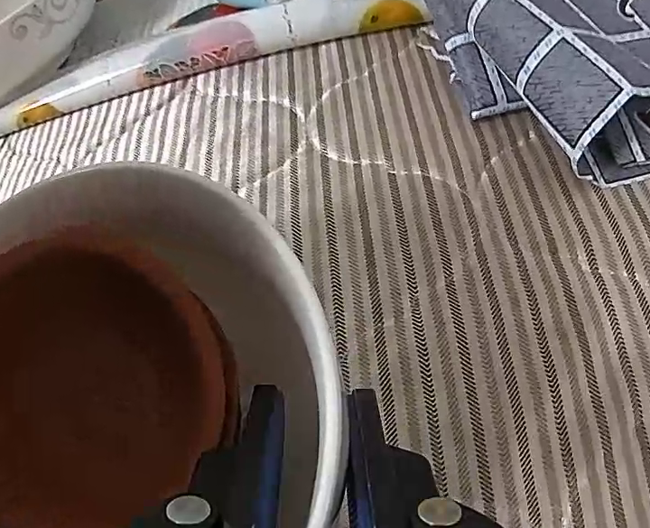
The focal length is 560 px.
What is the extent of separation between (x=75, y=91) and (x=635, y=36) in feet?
1.120

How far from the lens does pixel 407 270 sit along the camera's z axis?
23.5 cm

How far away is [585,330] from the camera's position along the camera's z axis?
0.203m

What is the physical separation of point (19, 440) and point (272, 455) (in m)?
0.063

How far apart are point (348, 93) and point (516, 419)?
0.198 m

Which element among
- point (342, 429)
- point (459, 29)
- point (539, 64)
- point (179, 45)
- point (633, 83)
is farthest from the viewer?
point (179, 45)

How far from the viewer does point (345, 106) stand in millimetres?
297

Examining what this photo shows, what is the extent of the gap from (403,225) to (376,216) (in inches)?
0.56

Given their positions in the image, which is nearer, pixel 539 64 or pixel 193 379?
pixel 193 379

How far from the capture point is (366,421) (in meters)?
0.100

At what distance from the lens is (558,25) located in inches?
8.29

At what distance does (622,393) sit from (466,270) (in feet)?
0.275

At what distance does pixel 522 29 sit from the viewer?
219 mm

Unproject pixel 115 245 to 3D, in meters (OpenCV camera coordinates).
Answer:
(-0.048, -0.004, 0.120)

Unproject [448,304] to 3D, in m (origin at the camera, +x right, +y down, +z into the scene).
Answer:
(0.050, 0.017, 0.222)

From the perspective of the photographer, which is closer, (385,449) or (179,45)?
(385,449)

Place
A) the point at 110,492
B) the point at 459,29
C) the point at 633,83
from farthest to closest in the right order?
the point at 459,29 → the point at 633,83 → the point at 110,492

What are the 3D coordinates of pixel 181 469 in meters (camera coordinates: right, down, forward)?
(-0.030, 0.044, 0.110)

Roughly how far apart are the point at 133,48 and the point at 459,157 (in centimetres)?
22.5

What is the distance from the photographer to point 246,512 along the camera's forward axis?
0.079m

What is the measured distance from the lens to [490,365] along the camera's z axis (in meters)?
0.206

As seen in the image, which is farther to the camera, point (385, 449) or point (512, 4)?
point (512, 4)

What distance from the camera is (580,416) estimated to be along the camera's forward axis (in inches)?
7.36
